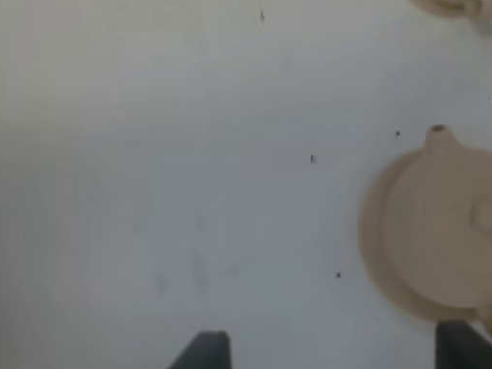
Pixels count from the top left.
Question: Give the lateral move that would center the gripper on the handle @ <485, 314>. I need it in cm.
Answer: right: 10.4 centimetres

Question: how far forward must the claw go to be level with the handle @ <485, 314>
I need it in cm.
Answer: 17.7 centimetres

